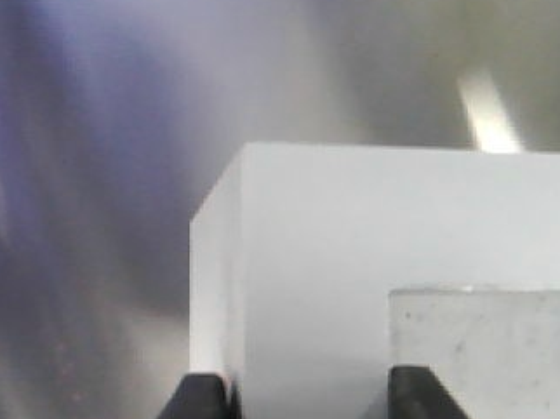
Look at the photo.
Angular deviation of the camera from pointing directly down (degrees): 22
